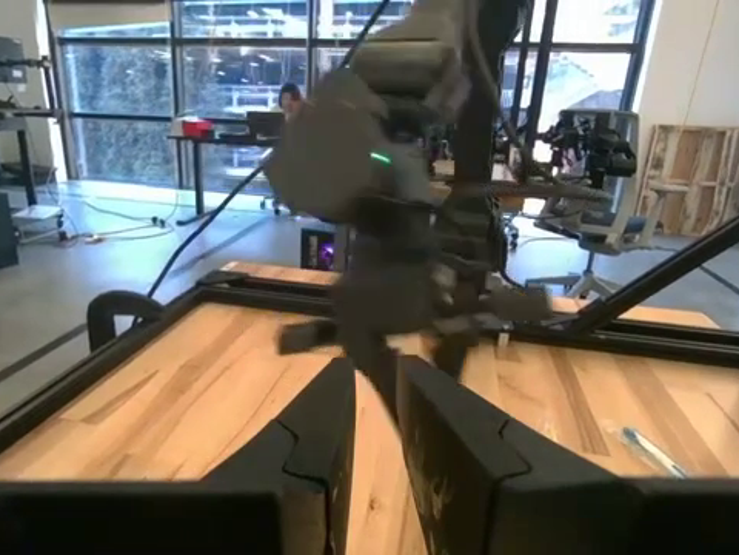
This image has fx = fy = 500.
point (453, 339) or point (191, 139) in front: point (453, 339)
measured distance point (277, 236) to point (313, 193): 3.8m
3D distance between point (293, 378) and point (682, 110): 4.4m
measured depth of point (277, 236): 4.0m
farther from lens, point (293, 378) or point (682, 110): point (682, 110)
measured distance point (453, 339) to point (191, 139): 4.1m
